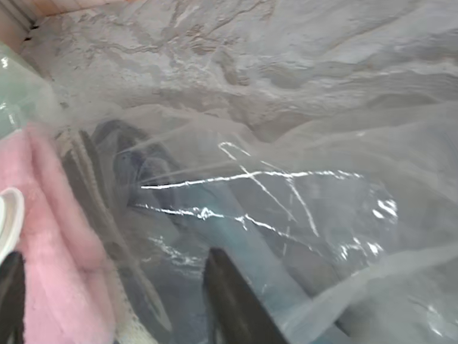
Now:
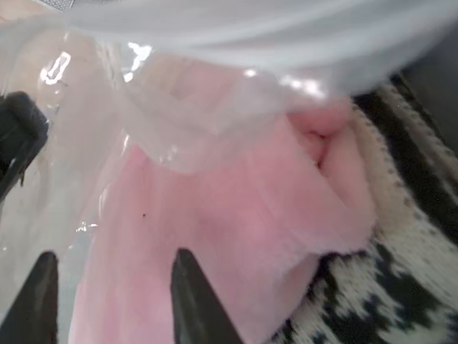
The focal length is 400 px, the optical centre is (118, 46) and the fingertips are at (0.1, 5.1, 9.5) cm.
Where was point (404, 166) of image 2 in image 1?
[128, 287]
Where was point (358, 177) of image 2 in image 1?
[106, 298]
